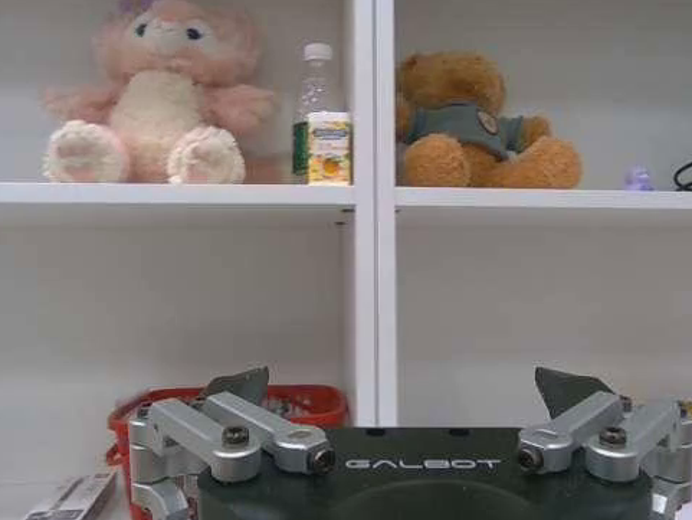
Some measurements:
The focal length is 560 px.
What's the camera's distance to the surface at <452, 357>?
Roughly 783 mm.
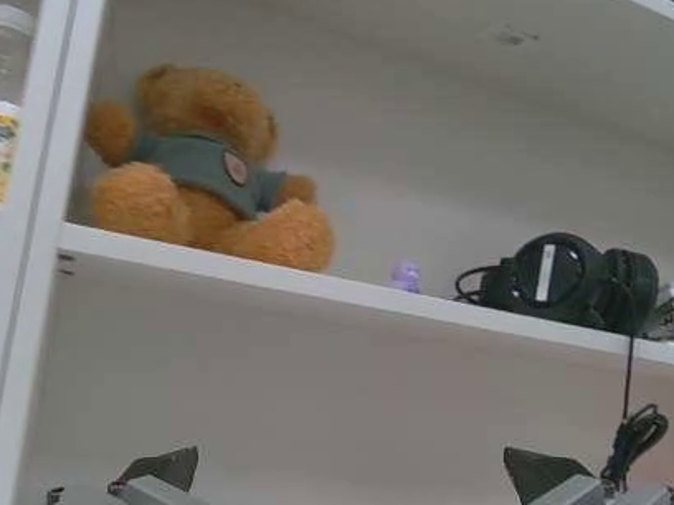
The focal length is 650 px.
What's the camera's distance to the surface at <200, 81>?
Roughly 624 mm.
